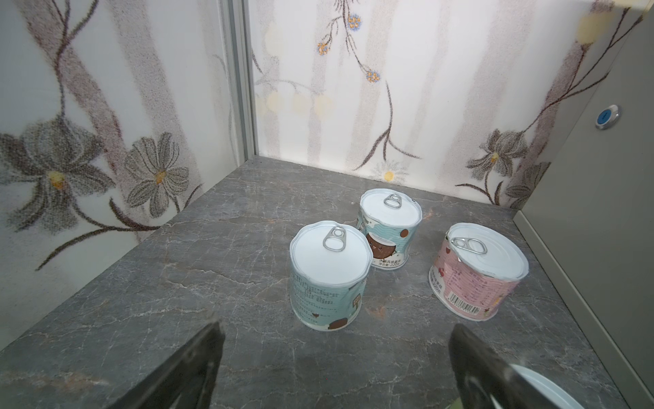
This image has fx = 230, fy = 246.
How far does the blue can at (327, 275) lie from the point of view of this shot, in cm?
Around 18 cm.
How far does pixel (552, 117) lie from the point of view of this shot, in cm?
Around 39 cm.
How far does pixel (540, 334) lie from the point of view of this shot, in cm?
Around 23 cm.
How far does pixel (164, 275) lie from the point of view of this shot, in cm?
Around 24 cm.
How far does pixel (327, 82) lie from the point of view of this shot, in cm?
Around 43 cm.
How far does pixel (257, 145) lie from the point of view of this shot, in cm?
Around 52 cm.
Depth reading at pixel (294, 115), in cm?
Around 47 cm.
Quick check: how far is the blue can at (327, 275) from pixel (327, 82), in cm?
Around 37 cm.
